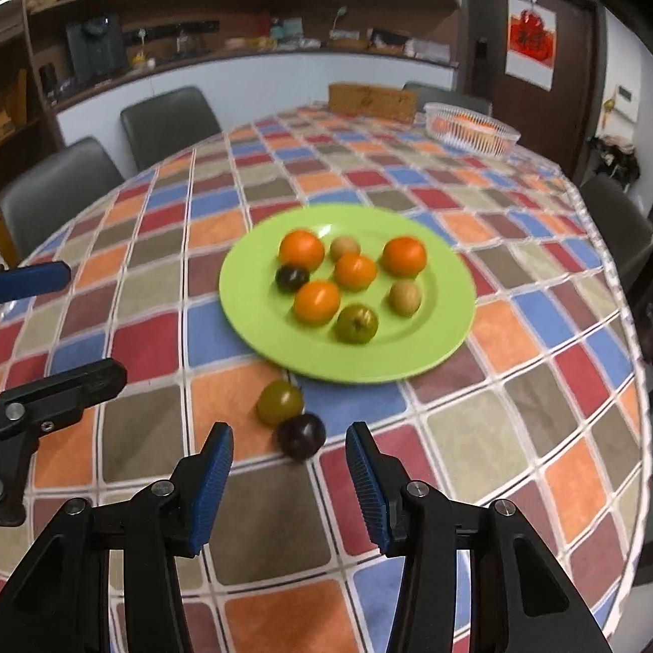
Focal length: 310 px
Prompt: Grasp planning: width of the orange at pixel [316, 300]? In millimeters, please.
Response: Roughly 33 mm

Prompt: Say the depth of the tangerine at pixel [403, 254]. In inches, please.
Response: Roughly 9.4 in

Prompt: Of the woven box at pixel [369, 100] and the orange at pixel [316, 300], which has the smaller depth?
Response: The orange

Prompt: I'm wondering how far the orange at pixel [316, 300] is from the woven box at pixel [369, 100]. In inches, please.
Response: Roughly 31.9 in

